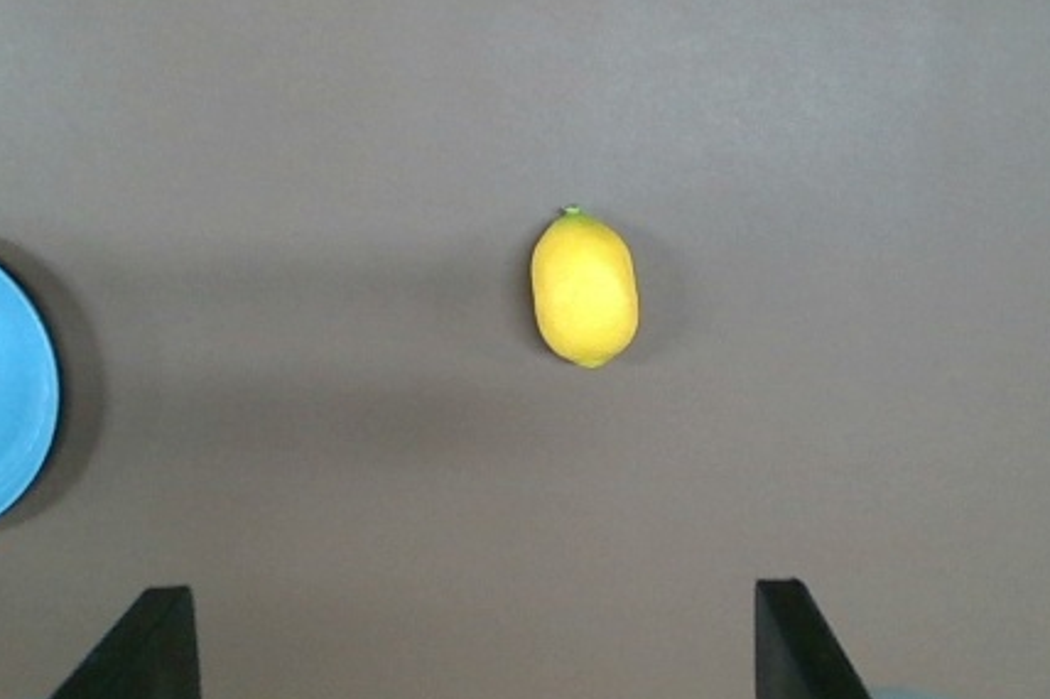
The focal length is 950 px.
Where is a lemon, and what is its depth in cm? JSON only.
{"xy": [580, 268], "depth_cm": 53.4}
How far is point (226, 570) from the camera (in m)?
0.607
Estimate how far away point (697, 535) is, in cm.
59.4
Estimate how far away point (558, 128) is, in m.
0.573
